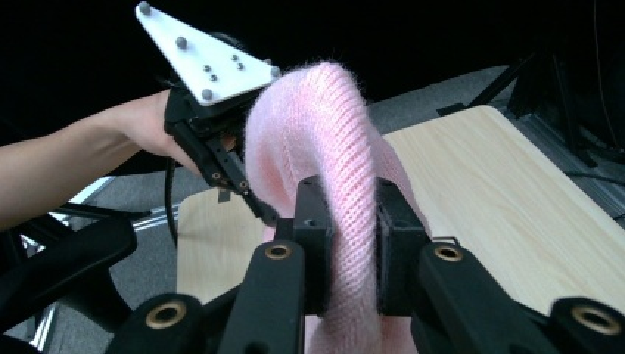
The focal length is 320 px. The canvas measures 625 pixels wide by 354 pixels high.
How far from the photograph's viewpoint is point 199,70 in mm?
199

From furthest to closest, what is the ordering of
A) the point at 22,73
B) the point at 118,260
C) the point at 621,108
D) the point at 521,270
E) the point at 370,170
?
1. the point at 621,108
2. the point at 22,73
3. the point at 118,260
4. the point at 521,270
5. the point at 370,170

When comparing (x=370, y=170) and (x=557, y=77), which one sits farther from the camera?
(x=557, y=77)

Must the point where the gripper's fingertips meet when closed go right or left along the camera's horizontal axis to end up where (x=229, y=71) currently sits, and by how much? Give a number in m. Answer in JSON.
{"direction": "left", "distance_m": 0.062}

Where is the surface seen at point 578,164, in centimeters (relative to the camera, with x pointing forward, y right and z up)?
(124.4, 104.9, 5.3)

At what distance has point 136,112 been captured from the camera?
280 mm

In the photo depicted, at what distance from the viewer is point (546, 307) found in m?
0.367

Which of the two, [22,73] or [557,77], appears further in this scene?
[557,77]

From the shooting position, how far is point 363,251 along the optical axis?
3.35 inches

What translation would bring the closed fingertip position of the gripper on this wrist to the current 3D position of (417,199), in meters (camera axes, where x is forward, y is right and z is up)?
(0.374, 0.153, -0.025)

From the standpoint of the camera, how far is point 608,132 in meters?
1.208

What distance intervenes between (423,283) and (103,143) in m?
0.339

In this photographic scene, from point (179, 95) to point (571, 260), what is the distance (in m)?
0.478

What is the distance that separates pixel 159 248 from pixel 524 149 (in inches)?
51.82

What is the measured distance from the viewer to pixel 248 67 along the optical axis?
0.212 metres

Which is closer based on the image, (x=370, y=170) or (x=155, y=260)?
(x=370, y=170)

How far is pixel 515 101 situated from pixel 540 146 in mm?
230

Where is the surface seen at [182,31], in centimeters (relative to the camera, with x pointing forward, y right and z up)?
(19.7, -8.0, 9.1)

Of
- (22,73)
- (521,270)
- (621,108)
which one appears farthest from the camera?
(621,108)

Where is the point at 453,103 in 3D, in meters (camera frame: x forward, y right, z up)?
(1.506, 0.671, 0.350)

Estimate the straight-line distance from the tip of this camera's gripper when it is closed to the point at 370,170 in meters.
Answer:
0.026

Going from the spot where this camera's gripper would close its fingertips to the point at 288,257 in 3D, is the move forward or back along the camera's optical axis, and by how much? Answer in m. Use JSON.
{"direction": "back", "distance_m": 0.041}

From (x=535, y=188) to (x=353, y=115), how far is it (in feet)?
1.614

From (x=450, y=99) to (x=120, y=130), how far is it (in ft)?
5.010

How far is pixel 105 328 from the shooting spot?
0.620m

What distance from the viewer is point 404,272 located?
82 millimetres

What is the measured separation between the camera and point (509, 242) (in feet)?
1.383
